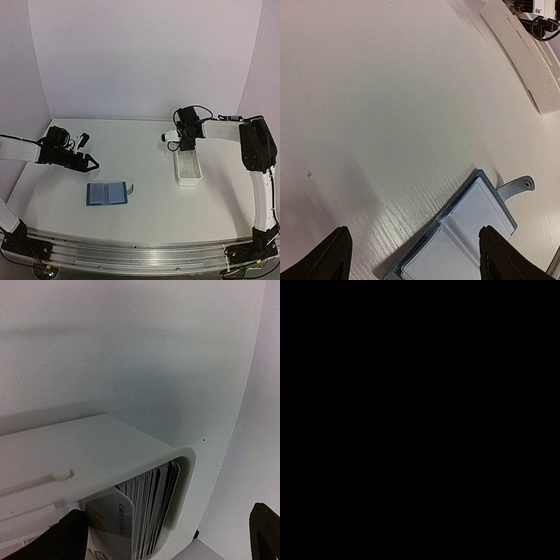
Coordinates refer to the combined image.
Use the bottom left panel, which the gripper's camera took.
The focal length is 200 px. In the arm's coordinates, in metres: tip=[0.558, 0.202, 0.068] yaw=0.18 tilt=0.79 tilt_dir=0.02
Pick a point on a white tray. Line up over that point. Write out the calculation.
White tray: at (99, 449)
Where the gripper would land: (97, 460)
Gap right in the image ≈ -0.011 m
Gap up in the image ≈ 0.041 m
Image right, in the arm's axes = (cos(yaw), sin(yaw)) = (cos(0.18), sin(0.18)) = (0.984, 0.179)
Image up, in the arm's axes = (-sin(yaw), cos(yaw)) = (-0.179, 0.984)
Move = gap right * image right + gap up * image up = -0.011 * (0.984, 0.179) + 0.041 * (-0.179, 0.984) = (-0.018, 0.038) m
Target = tip + move = (0.558, 0.202) + (-0.018, 0.038) = (0.540, 0.240) m
Length of the move = sqrt((-0.018)^2 + 0.038^2) = 0.042 m
Lined up already (within 0.02 m)? 0.042 >= 0.02, so no
